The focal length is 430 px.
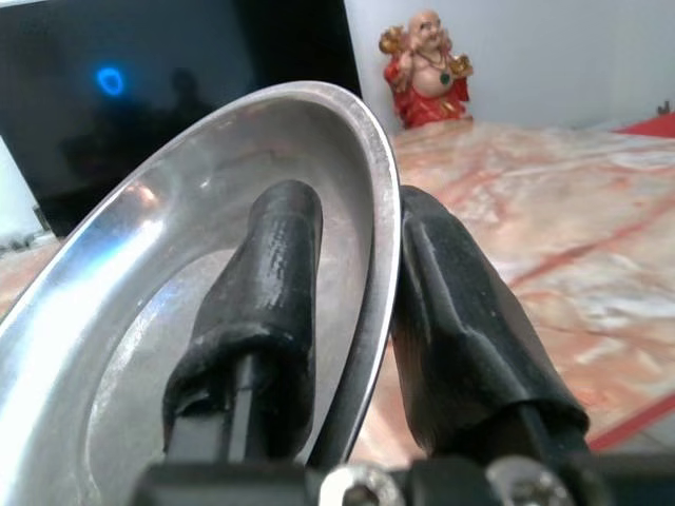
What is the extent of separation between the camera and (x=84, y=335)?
190 mm

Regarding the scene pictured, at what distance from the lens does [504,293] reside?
6.6 cm

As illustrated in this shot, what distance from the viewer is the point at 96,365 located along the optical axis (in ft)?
0.593

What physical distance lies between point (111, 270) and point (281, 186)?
15.0 cm

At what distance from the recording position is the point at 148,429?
15.1 centimetres

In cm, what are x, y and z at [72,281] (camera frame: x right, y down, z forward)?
(-12.5, 1.6, 20.1)

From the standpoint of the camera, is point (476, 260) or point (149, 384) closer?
point (476, 260)

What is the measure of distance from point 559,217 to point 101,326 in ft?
1.380

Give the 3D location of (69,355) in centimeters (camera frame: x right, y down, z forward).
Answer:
(-11.7, 4.7, 18.5)

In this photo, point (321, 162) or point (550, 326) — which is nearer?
point (321, 162)

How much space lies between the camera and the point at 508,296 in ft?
0.215

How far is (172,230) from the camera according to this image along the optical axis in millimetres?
203

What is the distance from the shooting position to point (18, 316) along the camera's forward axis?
0.190m

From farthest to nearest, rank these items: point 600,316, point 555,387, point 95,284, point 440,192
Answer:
point 440,192 → point 600,316 → point 95,284 → point 555,387

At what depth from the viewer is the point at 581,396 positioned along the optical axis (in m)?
0.245

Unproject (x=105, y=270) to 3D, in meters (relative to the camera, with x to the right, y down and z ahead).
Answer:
(-0.111, 0.010, 0.204)

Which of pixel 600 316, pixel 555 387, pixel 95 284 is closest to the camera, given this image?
pixel 555 387

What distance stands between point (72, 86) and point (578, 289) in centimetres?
115.8

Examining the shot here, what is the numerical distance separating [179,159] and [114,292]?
0.227 feet

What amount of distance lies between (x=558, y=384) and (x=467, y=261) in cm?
2.4

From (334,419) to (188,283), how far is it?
14.2cm

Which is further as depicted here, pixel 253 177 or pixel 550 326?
pixel 550 326

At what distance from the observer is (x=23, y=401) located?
17.4 centimetres
